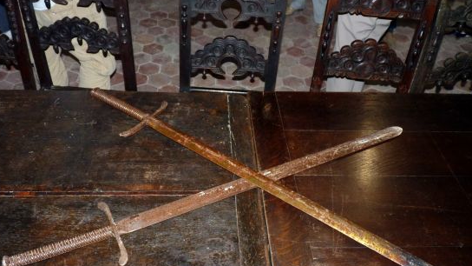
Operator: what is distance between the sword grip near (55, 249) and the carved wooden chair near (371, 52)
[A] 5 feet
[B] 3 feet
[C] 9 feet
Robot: A
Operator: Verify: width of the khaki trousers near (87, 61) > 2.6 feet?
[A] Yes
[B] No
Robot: B
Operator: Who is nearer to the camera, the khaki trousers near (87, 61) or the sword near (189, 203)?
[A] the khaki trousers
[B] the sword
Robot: B
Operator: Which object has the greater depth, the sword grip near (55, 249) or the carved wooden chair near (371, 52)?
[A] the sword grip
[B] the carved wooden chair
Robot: B
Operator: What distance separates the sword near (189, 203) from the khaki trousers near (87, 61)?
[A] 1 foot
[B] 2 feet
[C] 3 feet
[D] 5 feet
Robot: D
